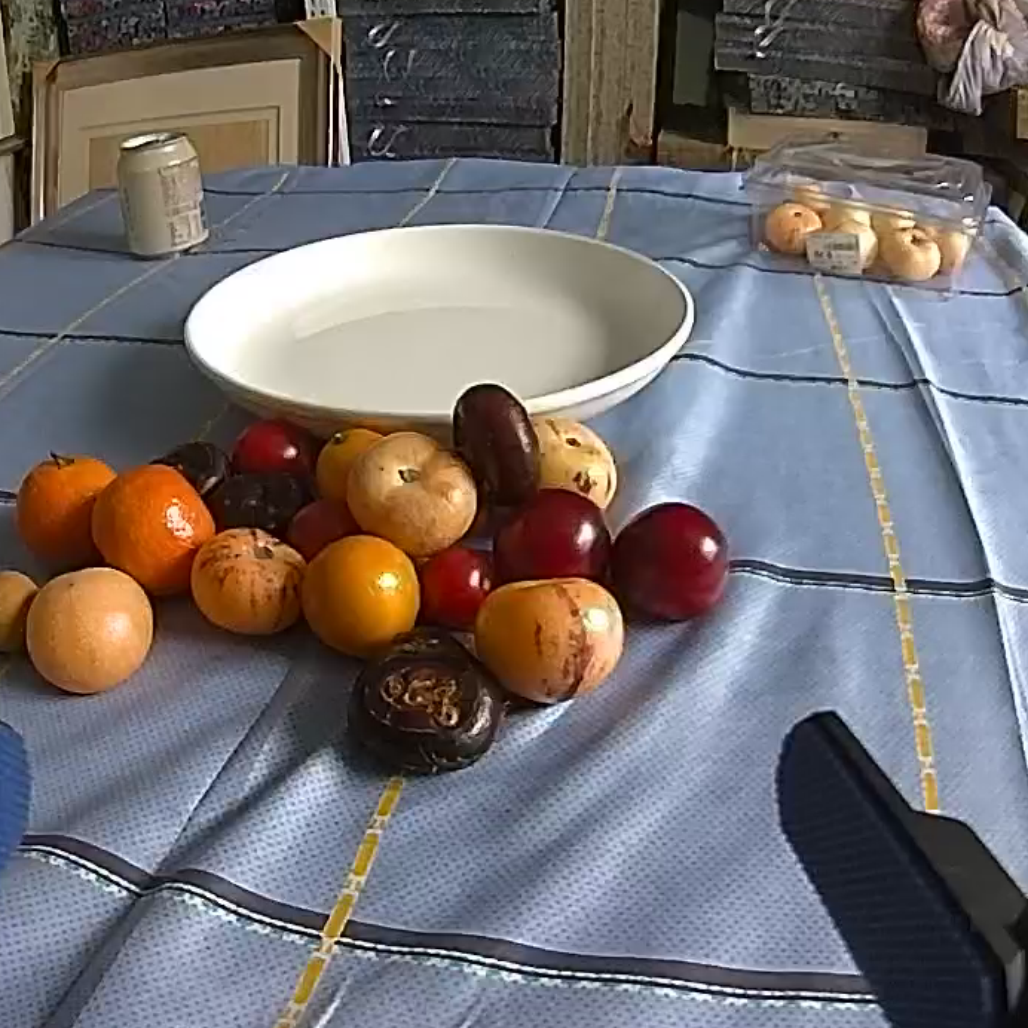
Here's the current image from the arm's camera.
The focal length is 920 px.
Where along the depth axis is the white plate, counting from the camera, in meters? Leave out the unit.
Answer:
0.516
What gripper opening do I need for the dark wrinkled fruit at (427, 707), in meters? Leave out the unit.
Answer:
0.042
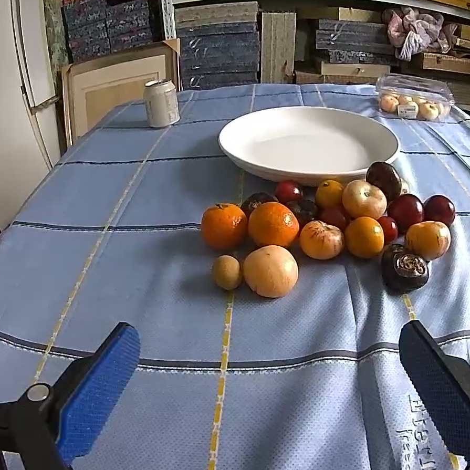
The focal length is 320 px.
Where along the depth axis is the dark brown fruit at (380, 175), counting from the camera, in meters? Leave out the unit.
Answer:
0.315
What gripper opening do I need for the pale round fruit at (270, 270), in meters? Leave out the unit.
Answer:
0.044
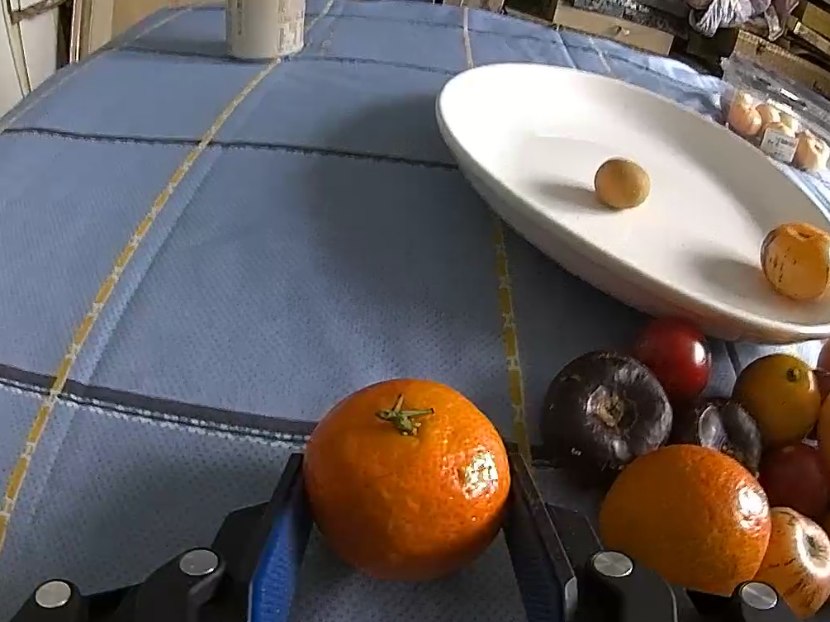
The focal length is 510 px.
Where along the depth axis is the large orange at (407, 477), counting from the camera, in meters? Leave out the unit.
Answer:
0.097
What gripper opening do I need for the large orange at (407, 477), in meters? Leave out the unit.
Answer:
0.043
